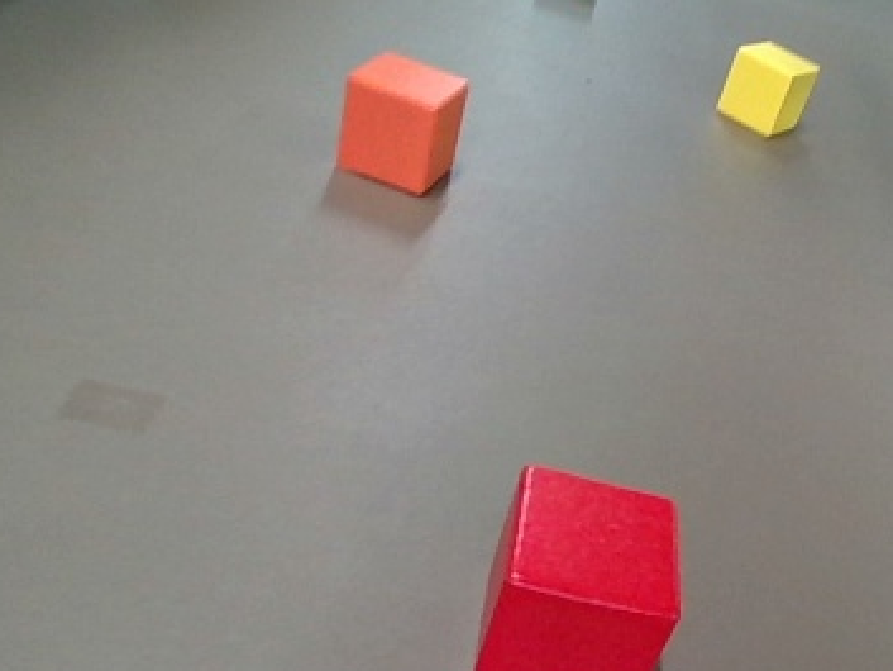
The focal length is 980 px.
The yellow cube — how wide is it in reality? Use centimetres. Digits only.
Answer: 6.3
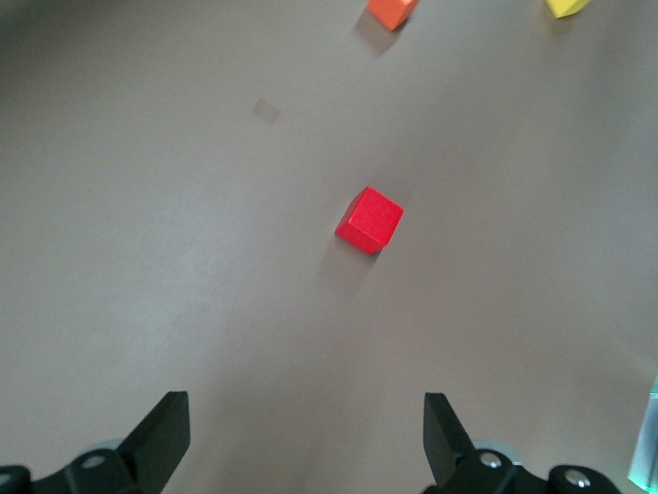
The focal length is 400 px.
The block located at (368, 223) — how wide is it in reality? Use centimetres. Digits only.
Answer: 5.3
